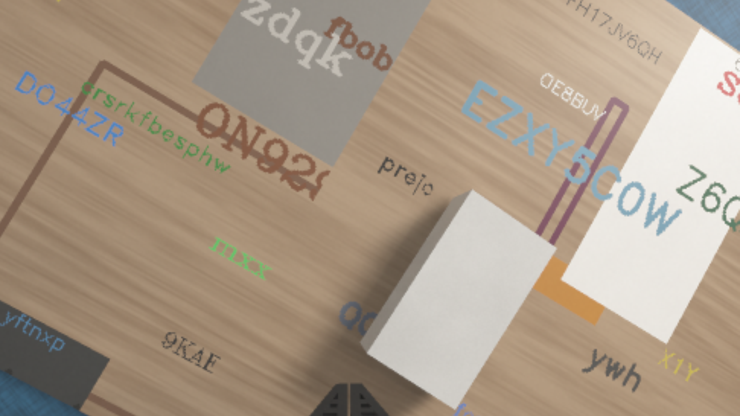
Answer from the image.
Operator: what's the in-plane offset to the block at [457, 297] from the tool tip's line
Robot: Right: 4.7 cm, up: 3.1 cm
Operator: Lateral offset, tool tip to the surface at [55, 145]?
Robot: Left: 13.3 cm
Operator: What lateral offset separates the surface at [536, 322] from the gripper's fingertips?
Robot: Right: 9.5 cm
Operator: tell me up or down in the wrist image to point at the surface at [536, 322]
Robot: Up
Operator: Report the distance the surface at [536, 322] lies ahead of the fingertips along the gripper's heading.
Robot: 6.2 cm
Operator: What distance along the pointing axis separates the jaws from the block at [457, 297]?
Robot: 3.5 cm
